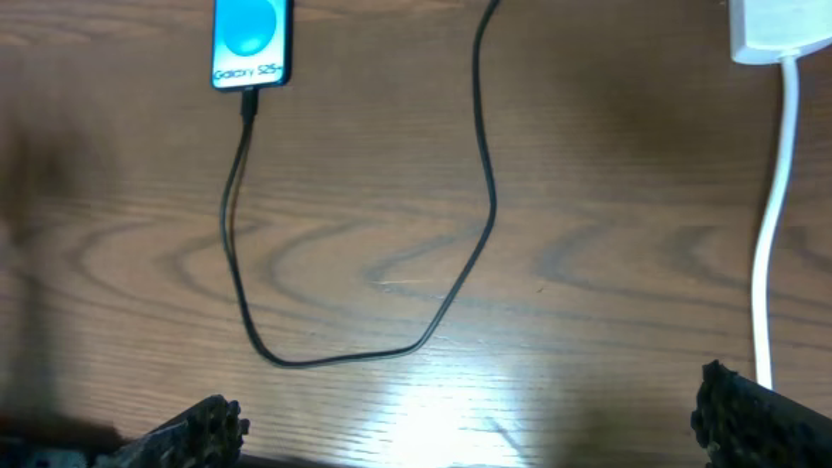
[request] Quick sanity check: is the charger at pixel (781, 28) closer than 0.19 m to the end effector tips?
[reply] no
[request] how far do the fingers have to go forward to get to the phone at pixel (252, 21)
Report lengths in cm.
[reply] 38 cm
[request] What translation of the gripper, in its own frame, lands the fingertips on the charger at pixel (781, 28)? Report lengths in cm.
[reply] 22 cm to the right, 8 cm up and 27 cm forward
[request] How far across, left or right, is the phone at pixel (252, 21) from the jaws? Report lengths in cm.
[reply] 17 cm to the left
